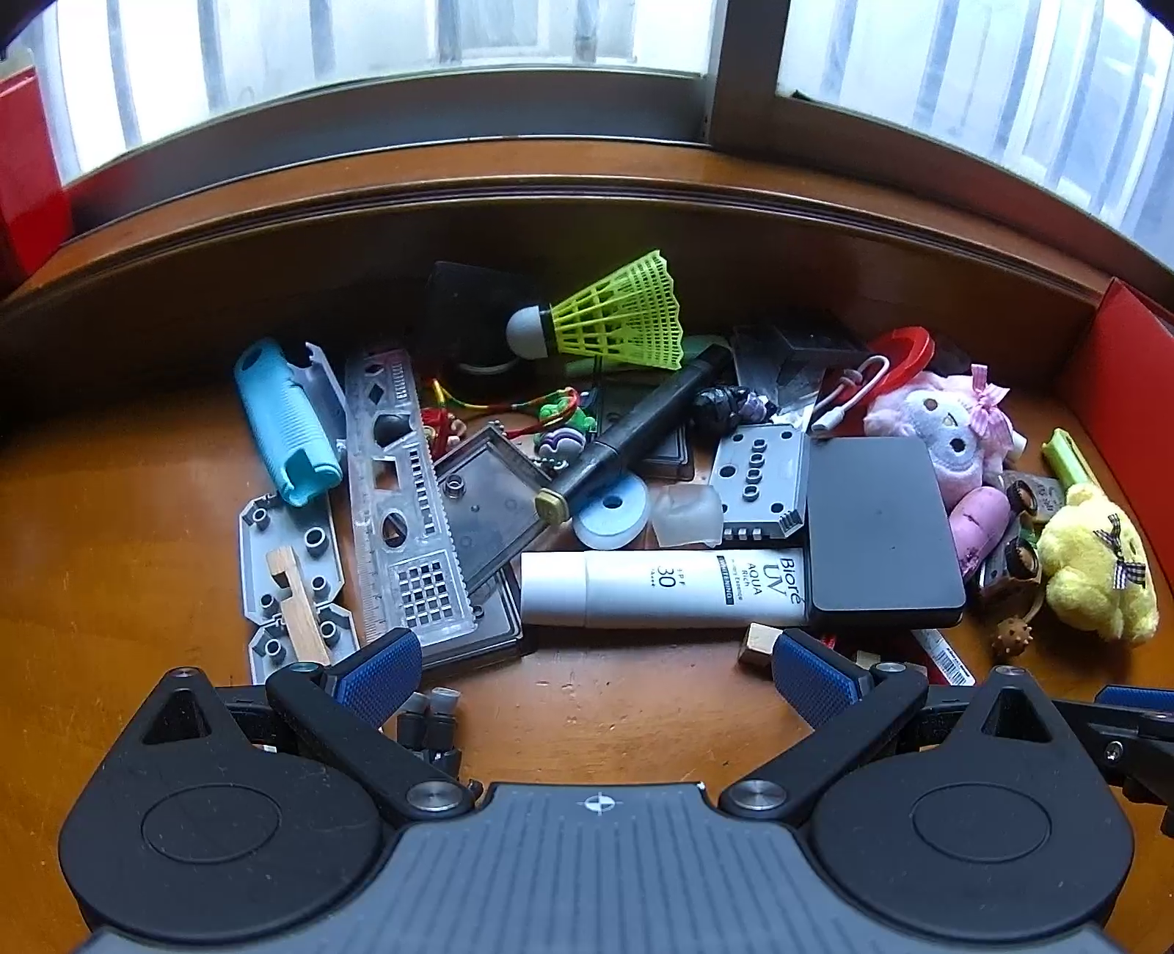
- If I exchange the positions of the green shuttlecock at x=615, y=316 and the blue roller at x=286, y=423, which way does the green shuttlecock at x=615, y=316 travel in this photo, left or right?
- Left
- Would moving the white sunscreen tube at x=660, y=588 a bit to the left, as the camera sees it, bring it sideways closer to the blue roller at x=286, y=423?
- Yes
